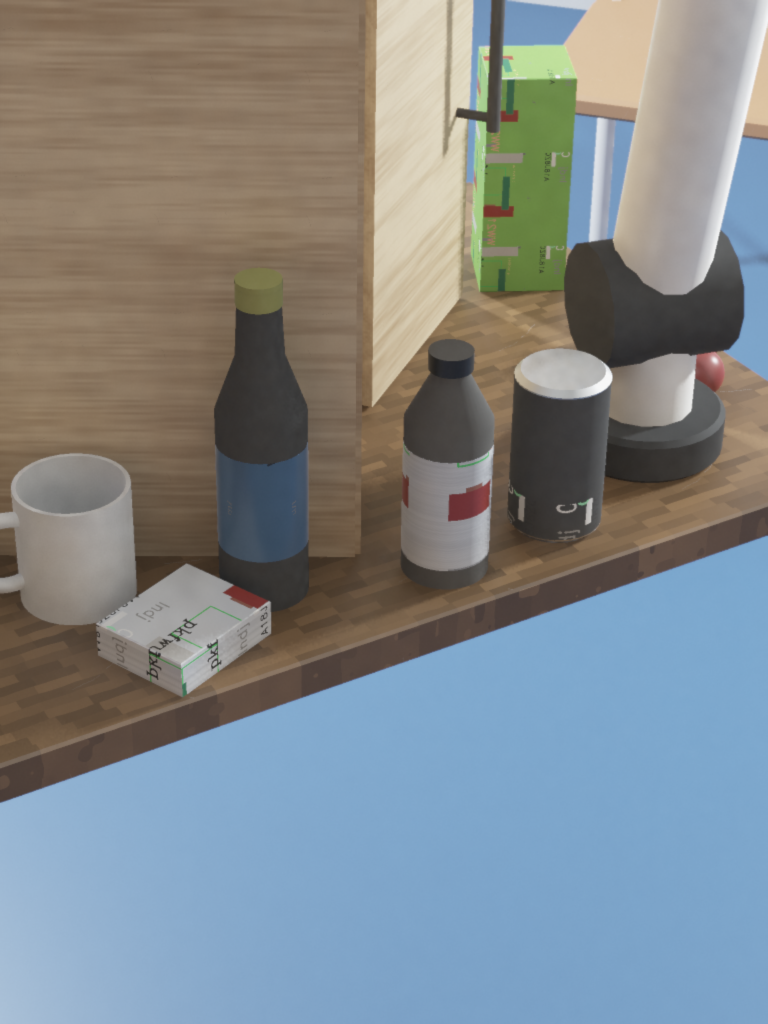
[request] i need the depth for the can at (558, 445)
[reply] 4.9 ft
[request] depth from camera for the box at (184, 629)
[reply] 4.6 ft
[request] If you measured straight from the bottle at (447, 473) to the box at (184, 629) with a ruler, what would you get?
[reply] 0.7 ft
